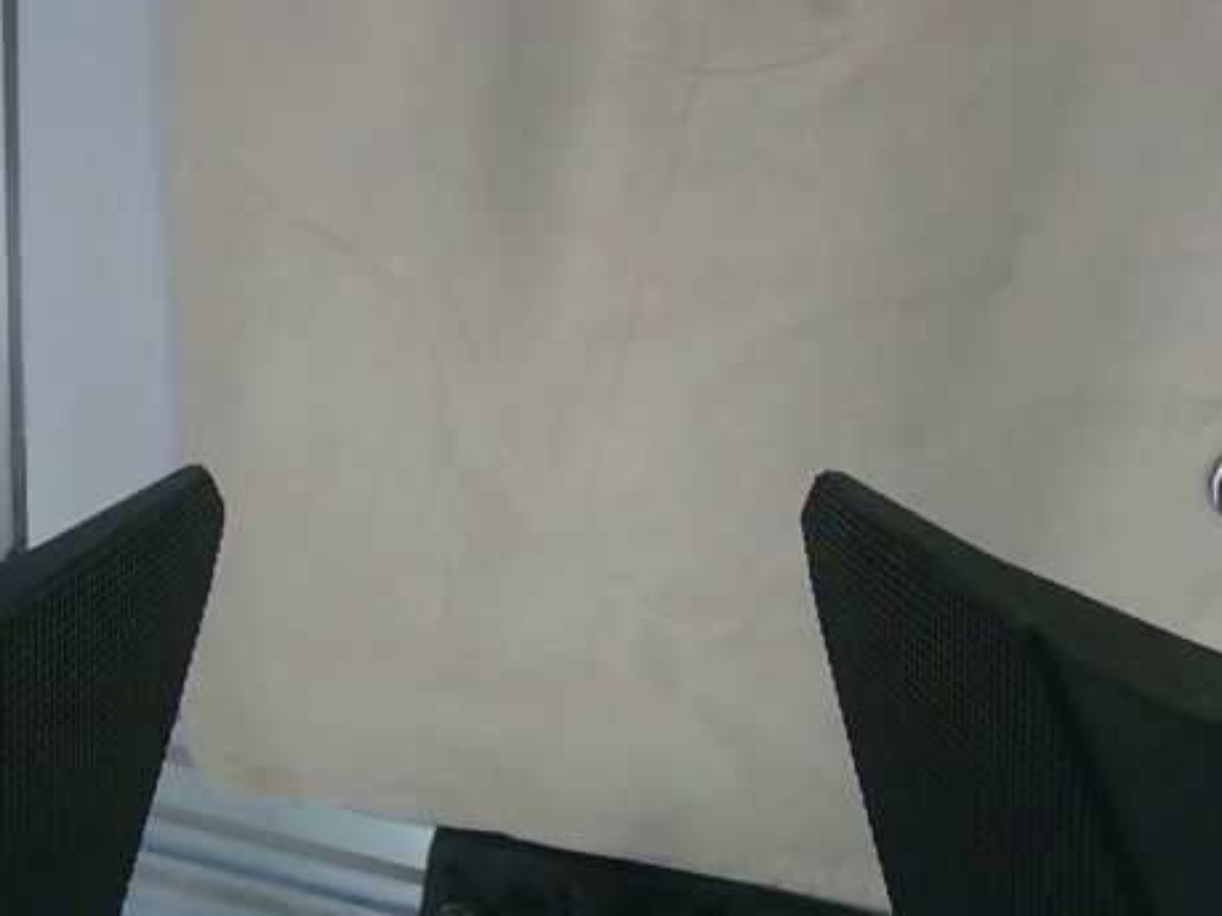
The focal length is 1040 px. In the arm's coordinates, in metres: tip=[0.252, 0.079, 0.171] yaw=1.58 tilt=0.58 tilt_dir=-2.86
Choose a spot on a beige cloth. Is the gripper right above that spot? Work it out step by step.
Beige cloth: at (581, 240)
Spot straight below the gripper: (612, 258)
Gap right in the picture ≈ -0.008 m
Gap up in the picture ≈ 0.004 m
Picture right, in the arm's axes = (cos(yaw), sin(yaw)) = (cos(1.58), sin(1.58)) = (-0.009, 1.000)
Picture up, in the arm's axes = (-sin(yaw), cos(yaw)) = (-1.000, -0.009)
Move = gap right · picture right + gap up · picture up = -0.008 · (-0.009, 1.000) + 0.004 · (-1.000, -0.009) = (-0.004, -0.008) m
New position = tip + move = (0.252, 0.079) + (-0.004, -0.008) = (0.248, 0.071) m
Length of the move = √((-0.004)² + (-0.008)²) = 0.009 m
Lined up (within 0.02 m)? 0.009 < 0.02, so yes
